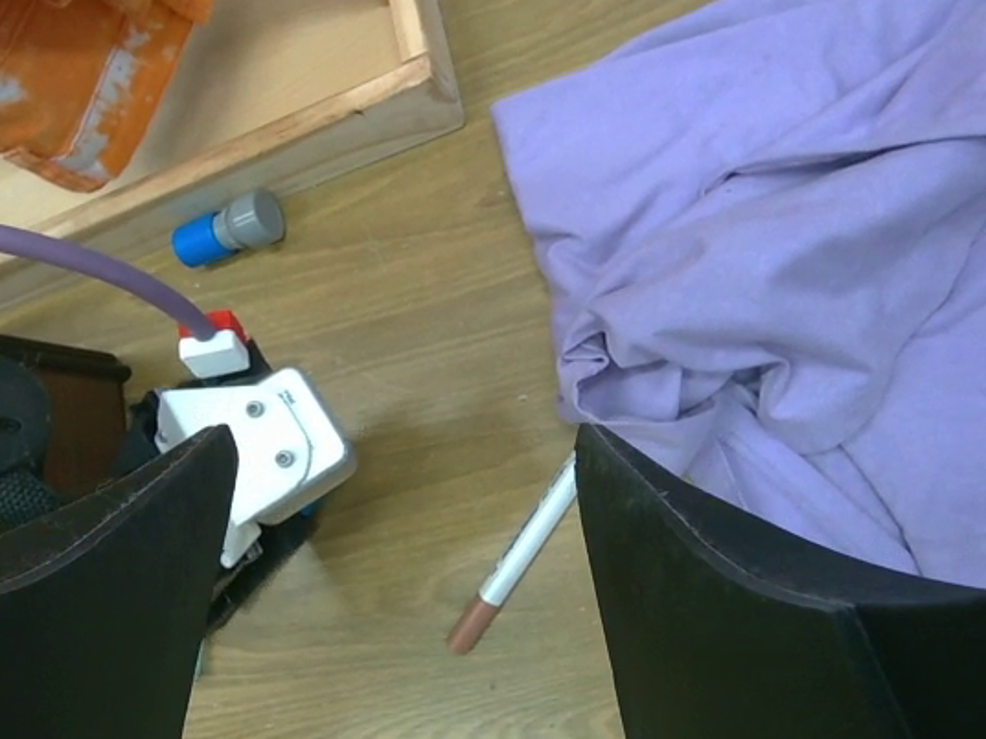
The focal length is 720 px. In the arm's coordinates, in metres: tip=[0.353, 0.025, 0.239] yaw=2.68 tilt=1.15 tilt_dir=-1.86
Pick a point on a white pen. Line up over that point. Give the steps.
White pen: at (560, 495)
Going straight down, the gripper lands at: (585, 491)
Gap right in the image: about -0.011 m
Gap up in the image: about -0.002 m
Image right, in the arm's axes = (cos(yaw), sin(yaw)) = (cos(2.68), sin(2.68)) = (-0.895, 0.445)
Image up, in the arm's axes = (-sin(yaw), cos(yaw)) = (-0.445, -0.895)
Move = gap right * image right + gap up * image up = -0.011 * (-0.895, 0.445) + (-0.002) * (-0.445, -0.895) = (0.011, -0.003) m
New position = tip + move = (0.353, 0.025) + (0.011, -0.003) = (0.364, 0.022) m
Distance to move = sqrt(0.011^2 + (-0.003)^2) = 0.011 m
Lined up before moving (within 0.02 m)? 0.011 < 0.02, so yes
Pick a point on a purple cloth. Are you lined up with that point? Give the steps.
Purple cloth: at (764, 197)
Going straight down, the gripper lands at: (585, 491)
Gap right in the image: about 0.091 m
Gap up in the image: about 0.117 m
Image right, in the arm's axes = (cos(yaw), sin(yaw)) = (cos(2.68), sin(2.68)) = (-0.895, 0.445)
Image up, in the arm's axes = (-sin(yaw), cos(yaw)) = (-0.445, -0.895)
Move = gap right * image right + gap up * image up = 0.091 * (-0.895, 0.445) + 0.117 * (-0.445, -0.895) = (-0.134, -0.064) m
New position = tip + move = (0.353, 0.025) + (-0.134, -0.064) = (0.219, -0.039) m
Distance to move = sqrt((-0.134)^2 + (-0.064)^2) = 0.148 m
Lined up (within 0.02 m)? 0.148 >= 0.02, so no
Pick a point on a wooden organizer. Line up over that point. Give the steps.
Wooden organizer: at (313, 78)
Going straight down, the gripper lands at: (585, 491)
Gap right in the image: about -0.152 m
Gap up in the image: about 0.257 m
Image right, in the arm's axes = (cos(yaw), sin(yaw)) = (cos(2.68), sin(2.68)) = (-0.895, 0.445)
Image up, in the arm's axes = (-sin(yaw), cos(yaw)) = (-0.445, -0.895)
Move = gap right * image right + gap up * image up = -0.152 * (-0.895, 0.445) + 0.257 * (-0.445, -0.895) = (0.022, -0.298) m
New position = tip + move = (0.353, 0.025) + (0.022, -0.298) = (0.375, -0.273) m
Distance to move = sqrt(0.022^2 + (-0.298)^2) = 0.299 m
Lined up before moving (within 0.02 m)? 0.299 >= 0.02, so no
